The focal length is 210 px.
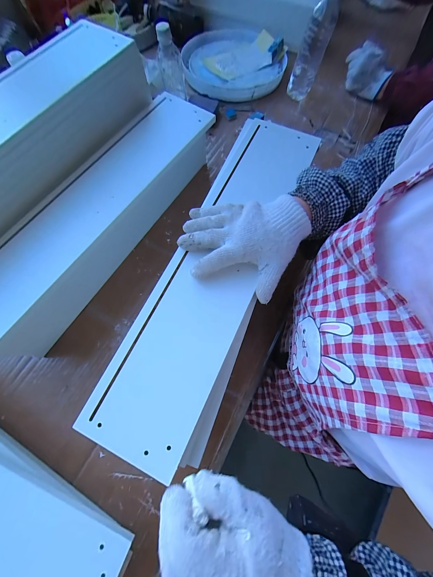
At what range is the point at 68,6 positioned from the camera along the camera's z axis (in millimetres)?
779

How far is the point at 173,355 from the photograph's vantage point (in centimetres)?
28.6

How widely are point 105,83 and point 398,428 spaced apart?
57.8cm

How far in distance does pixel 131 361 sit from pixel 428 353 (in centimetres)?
29.4

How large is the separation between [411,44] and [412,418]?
1262 millimetres

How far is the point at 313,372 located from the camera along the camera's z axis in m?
0.25

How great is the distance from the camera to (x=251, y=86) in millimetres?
613

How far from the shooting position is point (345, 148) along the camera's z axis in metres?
0.57

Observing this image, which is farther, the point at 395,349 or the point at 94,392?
the point at 94,392

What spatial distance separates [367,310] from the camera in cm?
20.1

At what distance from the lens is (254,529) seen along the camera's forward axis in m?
0.18

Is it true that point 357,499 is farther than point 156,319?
Yes

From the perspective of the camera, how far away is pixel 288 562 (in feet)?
0.57

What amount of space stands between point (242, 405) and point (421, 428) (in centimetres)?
28.6

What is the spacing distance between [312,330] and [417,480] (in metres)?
0.14

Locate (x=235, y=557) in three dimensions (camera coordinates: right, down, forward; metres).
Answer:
(0.015, 0.208, 0.165)

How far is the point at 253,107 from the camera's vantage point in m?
0.64

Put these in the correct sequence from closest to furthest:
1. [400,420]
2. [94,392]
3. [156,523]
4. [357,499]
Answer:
[400,420] → [94,392] → [156,523] → [357,499]

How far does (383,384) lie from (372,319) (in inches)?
2.16

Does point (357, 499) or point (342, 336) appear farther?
point (357, 499)

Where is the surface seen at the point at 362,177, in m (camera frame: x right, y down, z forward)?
(0.200, -0.153, 0.294)

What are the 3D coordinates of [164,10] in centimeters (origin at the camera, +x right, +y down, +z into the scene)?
(-18.4, -97.9, 75.4)

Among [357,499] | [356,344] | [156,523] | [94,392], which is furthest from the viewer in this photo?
[357,499]
